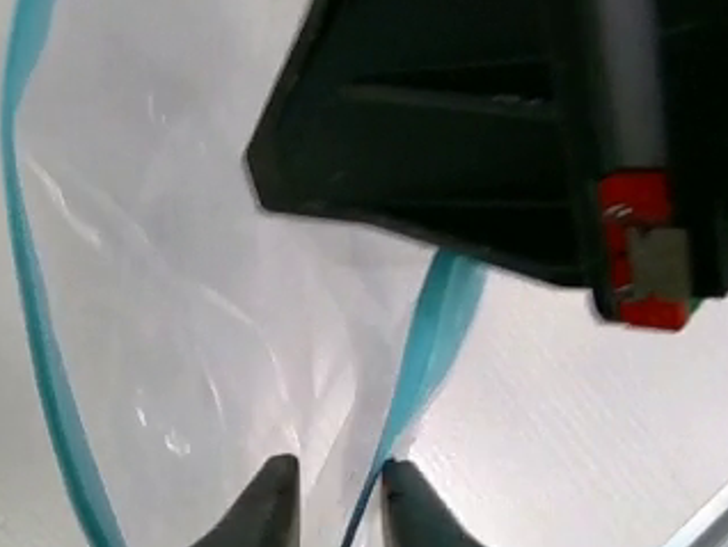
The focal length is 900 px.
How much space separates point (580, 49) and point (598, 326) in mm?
261

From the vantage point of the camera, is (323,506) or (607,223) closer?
(607,223)

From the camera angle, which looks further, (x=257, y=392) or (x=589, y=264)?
(x=257, y=392)

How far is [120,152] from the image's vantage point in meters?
0.311

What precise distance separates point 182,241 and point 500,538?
158 mm

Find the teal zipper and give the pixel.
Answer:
(420,358)

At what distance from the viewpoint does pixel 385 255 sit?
32.9 centimetres

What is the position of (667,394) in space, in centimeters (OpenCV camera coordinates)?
(12.0, 4.8, 34.9)

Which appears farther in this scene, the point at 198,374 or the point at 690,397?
the point at 690,397

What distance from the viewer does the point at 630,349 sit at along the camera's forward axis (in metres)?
0.348

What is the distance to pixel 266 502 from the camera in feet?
0.390

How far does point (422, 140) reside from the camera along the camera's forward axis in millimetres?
145

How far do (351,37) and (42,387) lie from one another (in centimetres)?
19.7

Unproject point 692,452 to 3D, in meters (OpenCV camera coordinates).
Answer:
(0.130, 0.071, 0.349)

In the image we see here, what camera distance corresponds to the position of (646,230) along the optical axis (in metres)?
0.102

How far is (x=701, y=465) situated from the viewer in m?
0.349

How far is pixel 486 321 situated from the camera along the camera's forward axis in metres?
0.335

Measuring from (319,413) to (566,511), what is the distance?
0.103m
